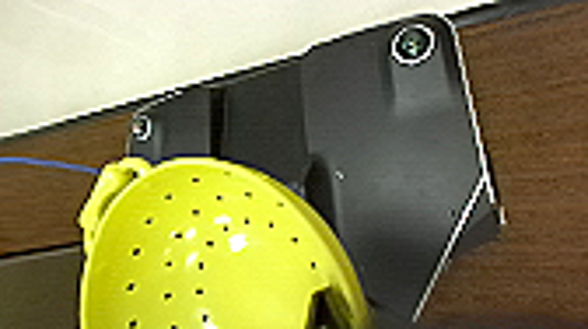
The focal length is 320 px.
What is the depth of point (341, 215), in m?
0.44
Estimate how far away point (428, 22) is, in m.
0.43
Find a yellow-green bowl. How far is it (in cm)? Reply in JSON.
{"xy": [197, 257], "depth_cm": 16.7}
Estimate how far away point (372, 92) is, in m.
0.45
